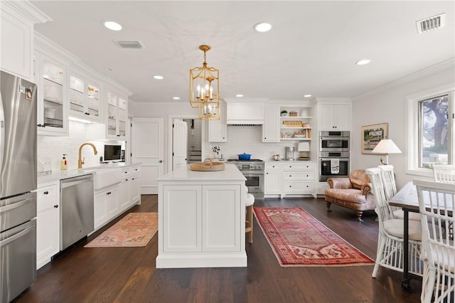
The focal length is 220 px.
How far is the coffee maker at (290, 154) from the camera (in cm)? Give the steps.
Opposite edges: (289, 146), (289, 160)
Physical size ≈ 38.2 cm
Size in pixels = 160 − 146 = 14 px
Distance from the camera = focal length × physical size ÷ size in pixels = 220 × 38.2 ÷ 14 = 600.3 cm
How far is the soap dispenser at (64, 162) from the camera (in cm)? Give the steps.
Opposite edges: (63, 154), (63, 170)
Physical size ≈ 23.7 cm
Size in pixels = 170 − 154 = 16 px
Distance from the camera = focal length × physical size ÷ size in pixels = 220 × 23.7 ÷ 16 = 325.9 cm
